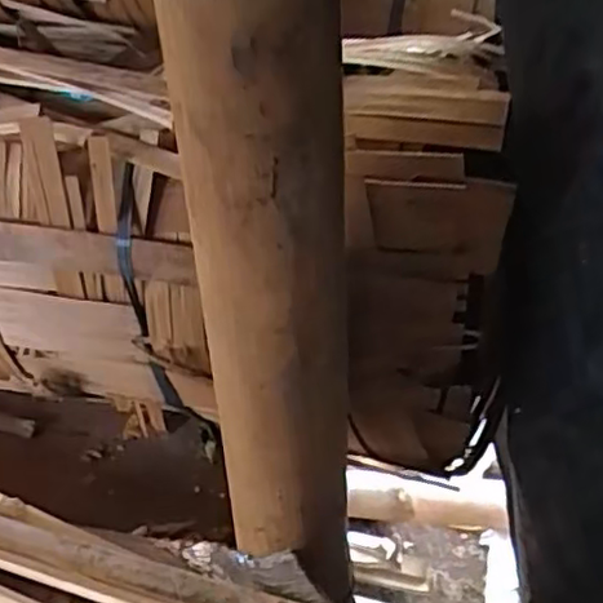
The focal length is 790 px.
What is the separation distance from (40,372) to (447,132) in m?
0.354

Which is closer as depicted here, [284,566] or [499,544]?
[284,566]

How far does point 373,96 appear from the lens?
1.758 ft

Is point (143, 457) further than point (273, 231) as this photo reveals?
Yes

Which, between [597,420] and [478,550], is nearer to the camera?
[597,420]

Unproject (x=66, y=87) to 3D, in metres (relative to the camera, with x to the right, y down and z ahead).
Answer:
(-0.157, -0.141, 0.542)

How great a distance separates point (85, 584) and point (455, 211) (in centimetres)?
34.9

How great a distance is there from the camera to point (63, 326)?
57.6cm

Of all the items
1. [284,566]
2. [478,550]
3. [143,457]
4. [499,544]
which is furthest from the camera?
[478,550]

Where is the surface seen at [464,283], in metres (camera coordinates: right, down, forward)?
(0.101, -0.010, 0.502)

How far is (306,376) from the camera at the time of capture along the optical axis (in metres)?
0.428

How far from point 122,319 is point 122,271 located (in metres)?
0.037

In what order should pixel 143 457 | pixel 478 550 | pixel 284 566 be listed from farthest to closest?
pixel 478 550
pixel 143 457
pixel 284 566

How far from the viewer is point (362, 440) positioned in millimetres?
602

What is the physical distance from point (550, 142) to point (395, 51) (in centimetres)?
14.3

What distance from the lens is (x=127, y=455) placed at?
0.711 m

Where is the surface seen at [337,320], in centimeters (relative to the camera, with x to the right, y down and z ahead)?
(2.0, 1.2, 44.5)

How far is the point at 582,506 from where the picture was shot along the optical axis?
18.55 inches

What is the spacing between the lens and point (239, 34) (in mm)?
331

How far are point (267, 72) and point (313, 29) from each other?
2.5 cm

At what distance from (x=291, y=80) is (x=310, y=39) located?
1.8 centimetres

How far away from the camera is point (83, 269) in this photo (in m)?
0.527

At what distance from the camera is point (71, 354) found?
0.595 metres
